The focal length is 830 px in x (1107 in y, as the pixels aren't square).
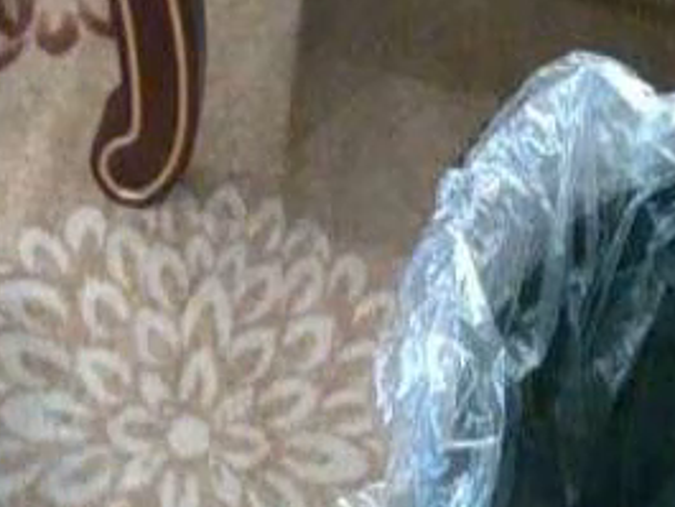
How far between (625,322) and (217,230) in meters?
0.604

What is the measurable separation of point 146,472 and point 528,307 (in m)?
0.497

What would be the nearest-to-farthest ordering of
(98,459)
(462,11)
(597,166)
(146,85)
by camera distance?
(597,166), (98,459), (146,85), (462,11)

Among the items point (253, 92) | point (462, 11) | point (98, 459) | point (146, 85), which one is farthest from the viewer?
point (462, 11)

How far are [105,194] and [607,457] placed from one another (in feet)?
2.092

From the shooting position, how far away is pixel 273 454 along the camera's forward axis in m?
0.664

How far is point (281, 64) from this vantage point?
3.057 ft

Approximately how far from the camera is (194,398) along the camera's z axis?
0.680m

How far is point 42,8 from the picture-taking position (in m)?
0.917

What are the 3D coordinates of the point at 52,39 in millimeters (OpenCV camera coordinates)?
(-299, -170, 892)

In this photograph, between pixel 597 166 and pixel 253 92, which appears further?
pixel 253 92

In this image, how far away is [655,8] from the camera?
115.1cm

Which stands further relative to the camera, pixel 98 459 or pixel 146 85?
pixel 146 85

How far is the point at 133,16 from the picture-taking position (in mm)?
675

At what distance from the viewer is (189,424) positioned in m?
0.667

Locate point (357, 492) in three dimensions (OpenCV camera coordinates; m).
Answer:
(0.017, 0.141, 0.654)

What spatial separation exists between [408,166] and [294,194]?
0.131 meters

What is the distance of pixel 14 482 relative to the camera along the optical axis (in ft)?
2.023

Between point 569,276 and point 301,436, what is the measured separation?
1.635 feet

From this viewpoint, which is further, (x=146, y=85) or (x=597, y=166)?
(x=146, y=85)

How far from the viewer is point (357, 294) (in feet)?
2.525

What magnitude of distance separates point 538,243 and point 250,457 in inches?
19.54

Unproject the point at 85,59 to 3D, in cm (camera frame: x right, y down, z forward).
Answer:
(-26.2, -15.3, 88.5)
